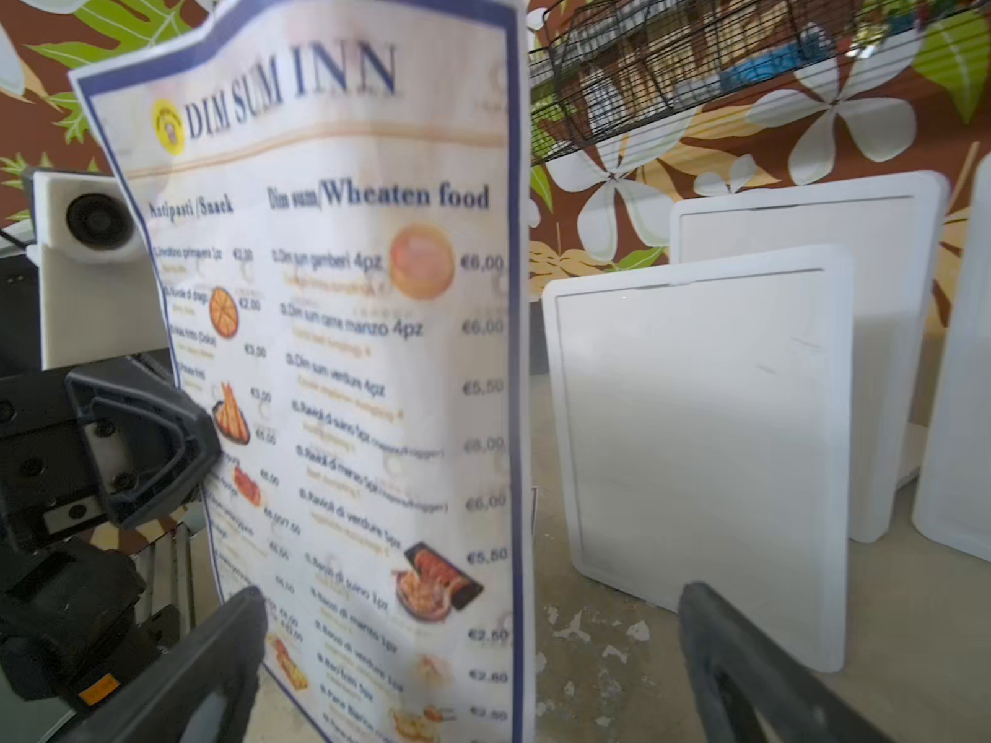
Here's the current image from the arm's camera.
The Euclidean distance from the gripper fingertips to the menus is 95 mm.
